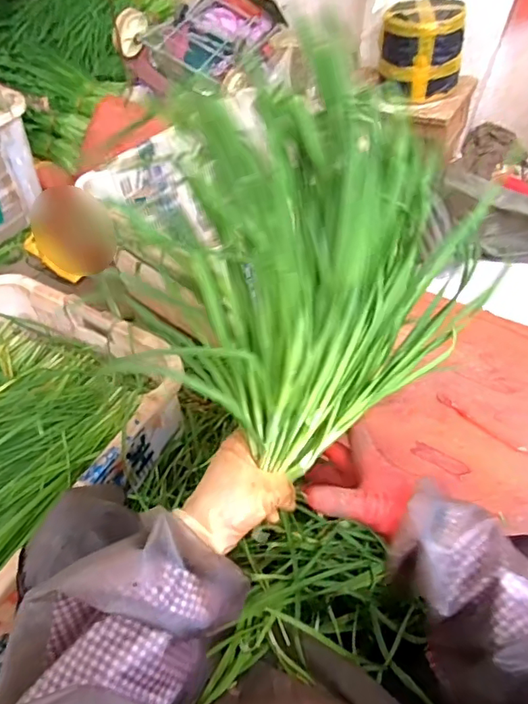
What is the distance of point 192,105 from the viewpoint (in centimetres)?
176.1

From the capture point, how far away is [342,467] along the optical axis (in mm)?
478

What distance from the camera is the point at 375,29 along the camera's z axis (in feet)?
5.180

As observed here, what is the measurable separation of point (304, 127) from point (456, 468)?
0.490 meters

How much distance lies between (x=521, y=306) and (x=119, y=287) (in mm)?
1068

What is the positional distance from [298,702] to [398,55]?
1.564 metres

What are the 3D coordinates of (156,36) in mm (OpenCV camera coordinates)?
(-361, -1060, 1698)

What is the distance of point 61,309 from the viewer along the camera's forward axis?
91.9cm

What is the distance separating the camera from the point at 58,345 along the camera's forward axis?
3.246 feet

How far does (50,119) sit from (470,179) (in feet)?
4.525

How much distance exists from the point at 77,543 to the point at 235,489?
197mm

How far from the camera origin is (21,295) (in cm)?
96.0

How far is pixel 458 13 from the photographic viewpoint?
4.419 ft

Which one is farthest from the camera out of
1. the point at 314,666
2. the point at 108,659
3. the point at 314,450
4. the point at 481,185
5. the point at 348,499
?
the point at 481,185

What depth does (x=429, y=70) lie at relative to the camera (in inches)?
55.64

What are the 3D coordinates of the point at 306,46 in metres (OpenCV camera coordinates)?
(0.165, -1.169, 1.937)

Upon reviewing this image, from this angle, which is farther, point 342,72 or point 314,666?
point 342,72

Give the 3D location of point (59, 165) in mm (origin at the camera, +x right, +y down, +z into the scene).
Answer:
(-662, -602, 1634)

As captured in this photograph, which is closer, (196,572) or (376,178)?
(196,572)

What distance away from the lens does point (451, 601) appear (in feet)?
1.261

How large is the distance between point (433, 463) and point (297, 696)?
13.64 inches

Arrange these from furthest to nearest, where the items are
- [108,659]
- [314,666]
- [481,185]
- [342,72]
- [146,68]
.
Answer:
1. [342,72]
2. [146,68]
3. [481,185]
4. [314,666]
5. [108,659]

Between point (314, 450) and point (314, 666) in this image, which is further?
point (314, 666)
